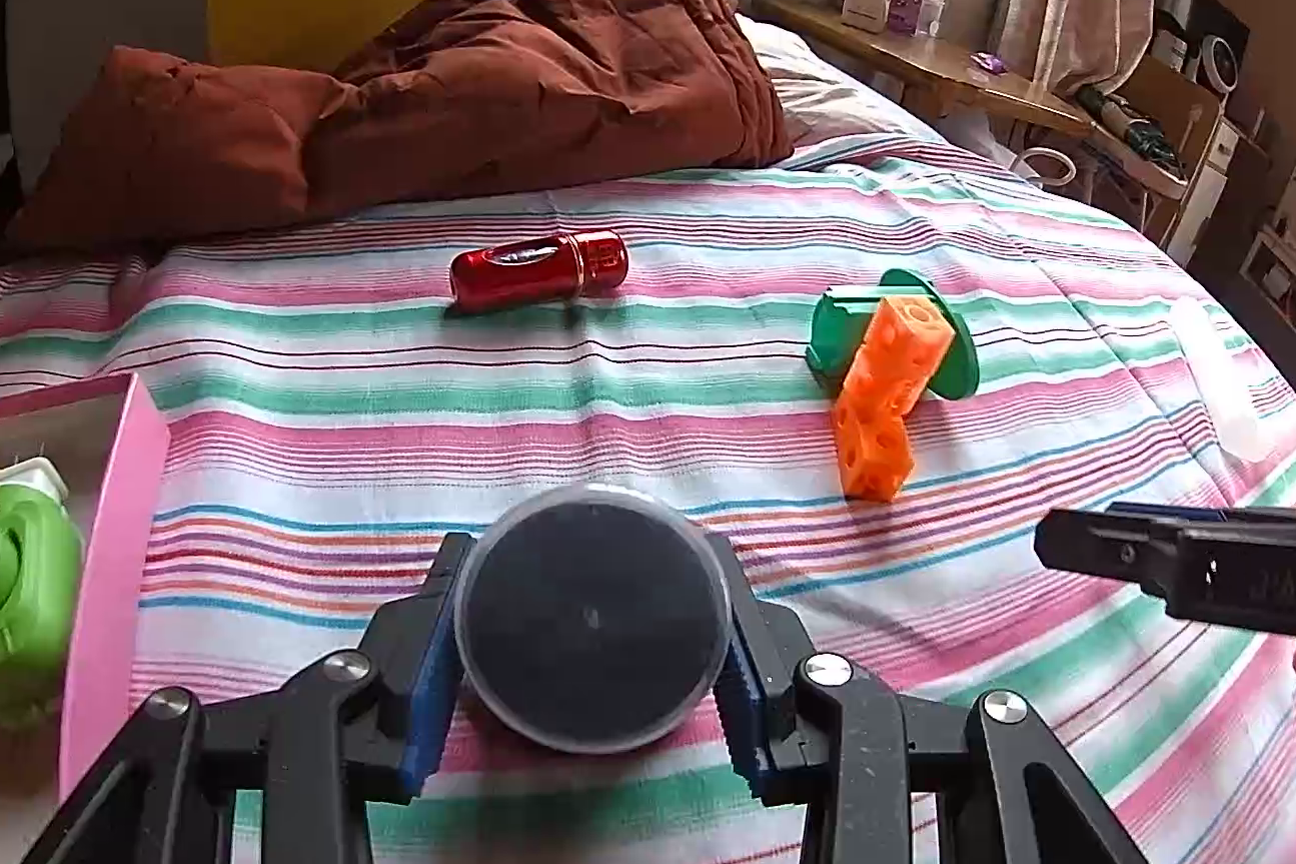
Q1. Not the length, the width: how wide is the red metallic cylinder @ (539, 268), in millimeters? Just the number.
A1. 26

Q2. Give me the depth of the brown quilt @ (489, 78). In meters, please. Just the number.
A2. 0.284

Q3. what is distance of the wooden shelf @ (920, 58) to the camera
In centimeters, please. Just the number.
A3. 75.1

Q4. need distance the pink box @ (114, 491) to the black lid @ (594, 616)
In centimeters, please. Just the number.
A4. 13.5

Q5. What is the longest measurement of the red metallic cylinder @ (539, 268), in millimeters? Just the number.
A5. 73

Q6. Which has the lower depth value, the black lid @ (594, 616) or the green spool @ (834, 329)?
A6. black lid

